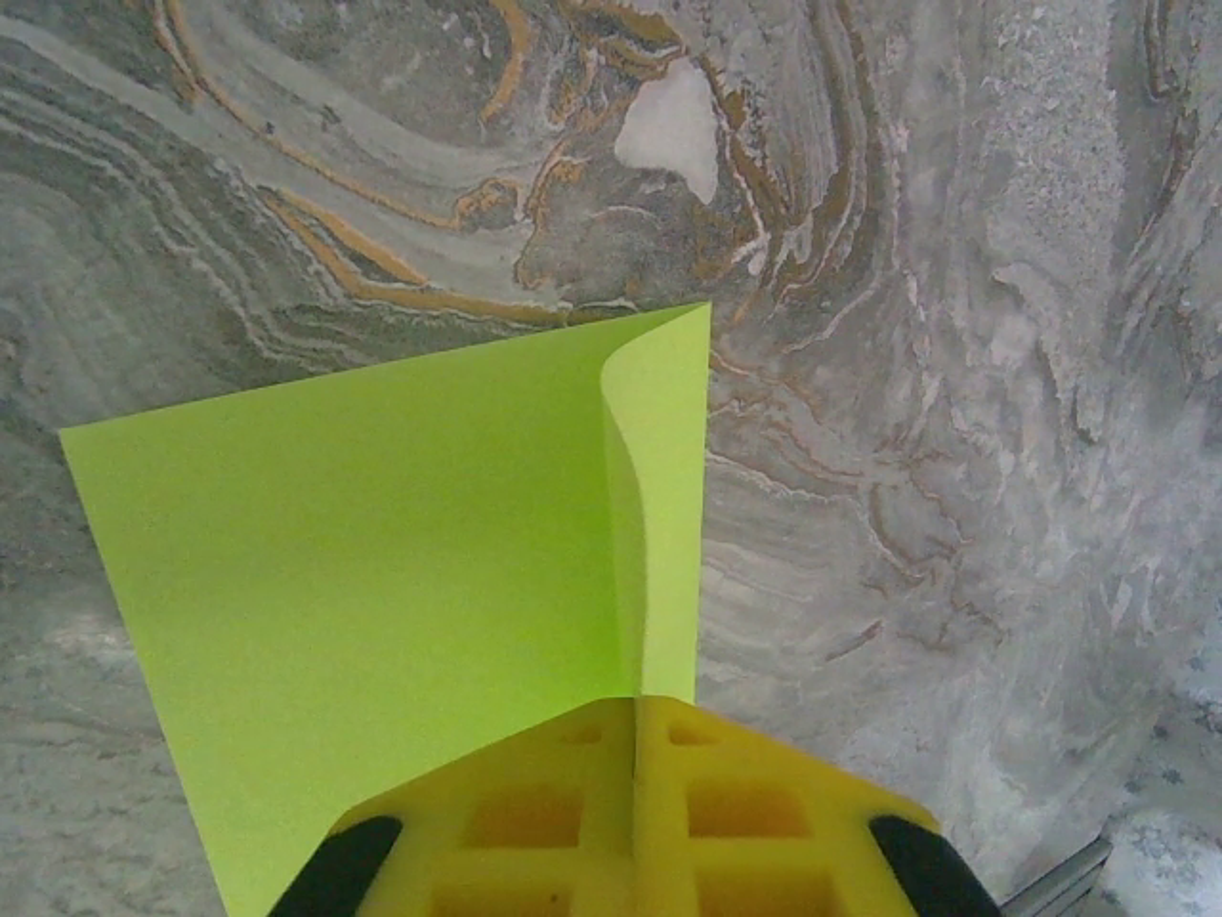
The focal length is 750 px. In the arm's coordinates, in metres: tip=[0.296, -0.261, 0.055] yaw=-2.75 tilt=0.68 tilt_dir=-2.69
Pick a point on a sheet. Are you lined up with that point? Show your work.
Sheet: pixel (384, 575)
Going straight down, the gripper lands at: (495, 616)
Gap right in the picture ≈ -0.015 m
Gap up in the picture ≈ 0.013 m
Picture right, in the arm's axes = (cos(yaw), sin(yaw)) = (cos(-2.75), sin(-2.75)) = (-0.924, -0.382)
Picture up, in the arm's axes = (-sin(yaw), cos(yaw)) = (0.382, -0.924)
Move = gap right · picture right + gap up · picture up = -0.015 · (-0.924, -0.382) + 0.013 · (0.382, -0.924) = (0.019, -0.006) m
Target = tip + move = (0.296, -0.261) + (0.019, -0.006) = (0.315, -0.267) m
Length of the move = √(0.019² + (-0.006)²) = 0.01992 m
Lined up (within 0.02 m)? 0.01992 < 0.02, so yes
